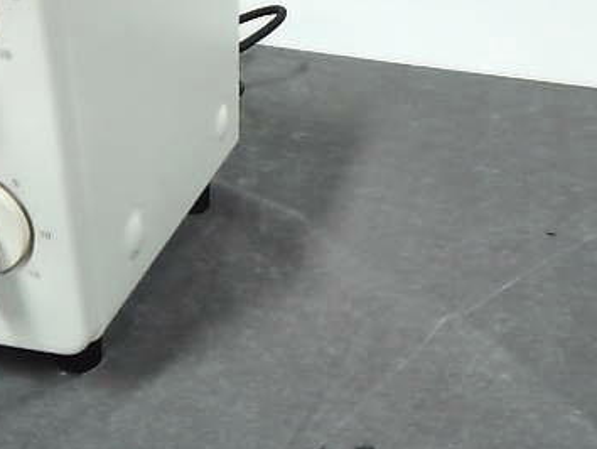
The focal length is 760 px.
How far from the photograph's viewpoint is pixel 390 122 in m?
0.571

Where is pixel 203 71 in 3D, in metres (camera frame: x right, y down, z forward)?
(-0.043, -0.070, 0.360)

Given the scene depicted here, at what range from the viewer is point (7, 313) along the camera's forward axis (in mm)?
270

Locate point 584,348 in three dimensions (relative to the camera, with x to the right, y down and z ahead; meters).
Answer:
(0.131, 0.057, 0.339)

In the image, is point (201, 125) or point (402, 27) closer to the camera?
point (201, 125)

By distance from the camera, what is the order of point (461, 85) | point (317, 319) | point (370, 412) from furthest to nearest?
point (461, 85) → point (317, 319) → point (370, 412)

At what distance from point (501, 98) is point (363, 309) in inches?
13.30

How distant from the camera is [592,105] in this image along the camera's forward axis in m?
0.634

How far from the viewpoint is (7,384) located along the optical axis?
0.301 meters

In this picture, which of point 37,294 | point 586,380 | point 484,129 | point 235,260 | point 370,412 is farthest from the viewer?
point 484,129

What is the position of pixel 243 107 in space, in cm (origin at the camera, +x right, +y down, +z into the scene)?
(-4.0, -8.6, 57.6)

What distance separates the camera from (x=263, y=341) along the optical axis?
33.2 centimetres

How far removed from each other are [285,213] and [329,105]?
0.589 feet

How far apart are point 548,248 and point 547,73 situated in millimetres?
299

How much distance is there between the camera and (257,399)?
11.80 inches

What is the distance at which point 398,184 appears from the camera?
1.571 feet

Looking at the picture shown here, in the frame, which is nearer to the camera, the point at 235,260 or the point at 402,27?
the point at 235,260

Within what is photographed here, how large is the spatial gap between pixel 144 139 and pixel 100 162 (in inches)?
1.50

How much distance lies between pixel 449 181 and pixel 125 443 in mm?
287

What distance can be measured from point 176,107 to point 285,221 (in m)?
0.118

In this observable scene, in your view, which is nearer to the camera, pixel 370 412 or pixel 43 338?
pixel 43 338

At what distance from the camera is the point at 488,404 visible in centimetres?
30.3

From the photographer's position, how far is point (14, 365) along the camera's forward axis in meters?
0.310
